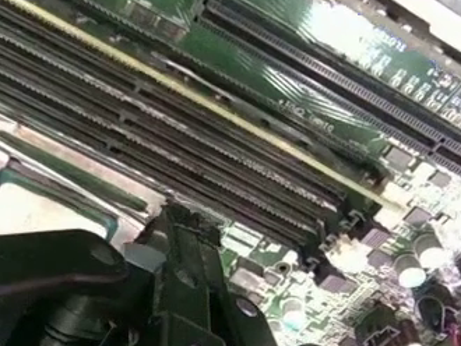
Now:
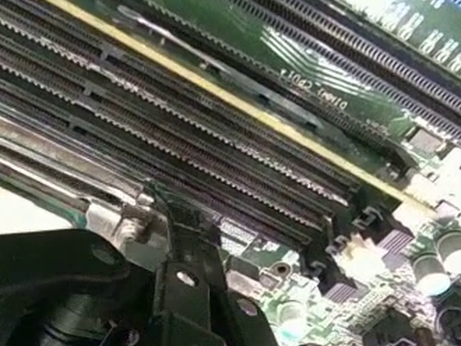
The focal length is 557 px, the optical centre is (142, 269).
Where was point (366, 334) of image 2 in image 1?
[358, 325]
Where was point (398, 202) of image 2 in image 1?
[378, 207]
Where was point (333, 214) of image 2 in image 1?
[324, 218]
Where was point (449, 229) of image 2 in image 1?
[422, 231]
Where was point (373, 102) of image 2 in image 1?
[354, 126]
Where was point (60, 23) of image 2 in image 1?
[102, 64]
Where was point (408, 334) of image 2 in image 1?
[393, 323]
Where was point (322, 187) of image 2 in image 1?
[315, 196]
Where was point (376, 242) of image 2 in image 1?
[360, 239]
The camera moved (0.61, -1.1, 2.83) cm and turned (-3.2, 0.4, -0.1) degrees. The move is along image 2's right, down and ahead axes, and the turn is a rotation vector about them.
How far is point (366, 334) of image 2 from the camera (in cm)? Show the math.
Same point in image 1: (358, 325)
Lens distortion: small
With the camera's turn undone = (358, 325) rotated by (3.2, -0.4, 0.1) degrees = (353, 294)
Disparity in y = 294 - 334 = -40 px
Pixels from centre = 294 - 269 = 25 px
Depth = (focal length * move down - pixels from centre * move ahead) / disparity = (557 * (-1.1) - 25 * 2.83) / (-40) = (-612.7 - 70.75) / (-40) = -683.45 / (-40) = 17.1 cm
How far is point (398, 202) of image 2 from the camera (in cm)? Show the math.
Same point in image 1: (378, 207)
Lens distortion: small
With the camera's turn undone = (378, 207) rotated by (3.2, -0.4, 0.1) degrees = (375, 176)
Disparity in y = 176 - 202 = -26 px
Pixels from centre = 176 - 269 = -93 px
Depth = (focal length * move down - pixels from centre * move ahead) / disparity = (557 * (-1.1) - (-93) * 2.83) / (-26) = (-612.7 - (-263.19)) / (-26) = -349.51 / (-26) = 13.4 cm
